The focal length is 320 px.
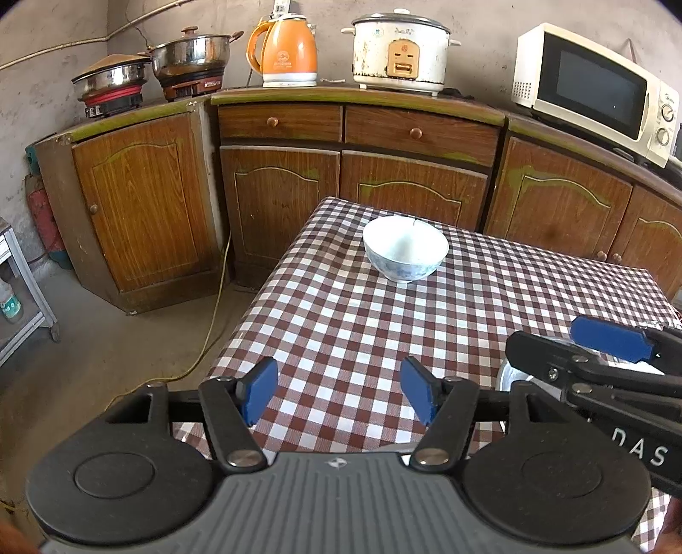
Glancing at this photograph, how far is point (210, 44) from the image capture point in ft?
2.44

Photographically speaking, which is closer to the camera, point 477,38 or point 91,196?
point 91,196

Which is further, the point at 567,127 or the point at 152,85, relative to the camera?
the point at 152,85

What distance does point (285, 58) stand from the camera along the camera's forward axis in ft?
2.32

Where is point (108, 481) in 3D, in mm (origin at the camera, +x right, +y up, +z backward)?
(-47, -39, -42)

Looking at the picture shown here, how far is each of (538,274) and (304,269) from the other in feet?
1.40

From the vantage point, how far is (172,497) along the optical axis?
44 mm

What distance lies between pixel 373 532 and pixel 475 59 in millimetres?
1242

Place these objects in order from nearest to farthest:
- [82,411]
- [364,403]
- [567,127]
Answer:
[364,403]
[567,127]
[82,411]

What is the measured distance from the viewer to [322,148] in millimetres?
749

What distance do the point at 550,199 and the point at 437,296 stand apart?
457mm

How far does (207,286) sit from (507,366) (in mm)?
1005

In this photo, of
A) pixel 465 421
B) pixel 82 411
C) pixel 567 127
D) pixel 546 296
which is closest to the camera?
pixel 465 421

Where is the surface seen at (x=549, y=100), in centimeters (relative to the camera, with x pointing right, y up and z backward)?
(50.8, 45.4, -53.5)

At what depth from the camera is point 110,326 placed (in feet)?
3.10

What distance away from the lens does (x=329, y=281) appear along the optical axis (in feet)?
1.54

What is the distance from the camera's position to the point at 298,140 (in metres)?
0.75

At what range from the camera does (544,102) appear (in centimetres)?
54.2

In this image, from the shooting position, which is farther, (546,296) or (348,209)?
(348,209)

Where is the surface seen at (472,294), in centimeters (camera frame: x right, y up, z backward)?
(20.7, -0.9, -46.4)

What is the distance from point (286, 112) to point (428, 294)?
586 mm

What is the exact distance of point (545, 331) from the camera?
0.41 metres

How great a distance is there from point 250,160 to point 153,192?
12.28 inches
